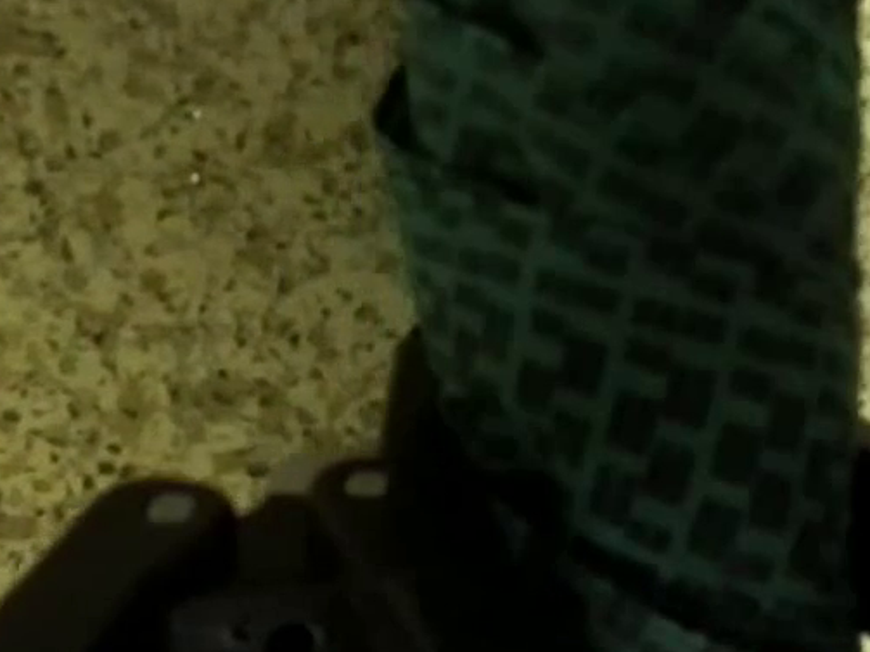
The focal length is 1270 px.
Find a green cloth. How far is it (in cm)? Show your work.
Pixel: (618, 113)
Opposite edges: (400, 227), (855, 227)
Apparent size = 855 - 400 = 455 px
True size ≈ 4.8 cm
Depth = focal length * true size / apparent size = 1270 * 4.8 / 455 = 13.4 cm
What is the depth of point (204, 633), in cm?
10.8
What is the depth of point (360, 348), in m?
0.211
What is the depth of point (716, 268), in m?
0.127
